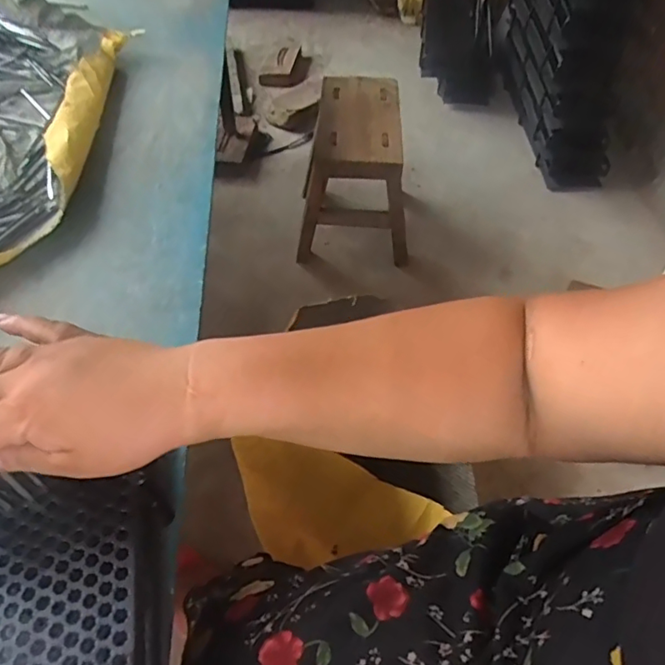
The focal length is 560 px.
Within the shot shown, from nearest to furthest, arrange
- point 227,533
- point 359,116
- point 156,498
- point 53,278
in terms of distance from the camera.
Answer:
1. point 156,498
2. point 53,278
3. point 227,533
4. point 359,116

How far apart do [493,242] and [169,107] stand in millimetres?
857

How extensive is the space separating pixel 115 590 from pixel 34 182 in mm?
549

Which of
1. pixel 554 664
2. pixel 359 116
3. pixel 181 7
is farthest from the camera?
pixel 359 116

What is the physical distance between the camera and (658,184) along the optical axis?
4.337 ft

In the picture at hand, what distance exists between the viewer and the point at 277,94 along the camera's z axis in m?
1.578

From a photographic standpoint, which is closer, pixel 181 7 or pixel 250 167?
pixel 181 7

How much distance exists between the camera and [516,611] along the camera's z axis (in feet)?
1.175

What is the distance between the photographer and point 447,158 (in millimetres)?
1433

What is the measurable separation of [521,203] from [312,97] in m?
0.629

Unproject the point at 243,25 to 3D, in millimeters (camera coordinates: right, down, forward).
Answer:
(-277, -958, 1748)

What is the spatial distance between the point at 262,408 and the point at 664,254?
1.286m

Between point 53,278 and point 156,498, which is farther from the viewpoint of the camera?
point 53,278

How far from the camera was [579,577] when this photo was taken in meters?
0.335

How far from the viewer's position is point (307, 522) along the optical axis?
701mm

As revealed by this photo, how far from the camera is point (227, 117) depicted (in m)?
1.429

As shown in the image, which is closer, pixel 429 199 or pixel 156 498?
pixel 156 498

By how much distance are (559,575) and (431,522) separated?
0.330 meters

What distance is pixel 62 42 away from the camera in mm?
883

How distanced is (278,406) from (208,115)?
23.56 inches

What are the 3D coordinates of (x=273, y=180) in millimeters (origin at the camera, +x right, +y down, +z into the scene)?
(-146, -378, 1394)

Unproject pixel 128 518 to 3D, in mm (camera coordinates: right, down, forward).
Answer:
(-131, 120, 361)

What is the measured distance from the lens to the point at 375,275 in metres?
1.293
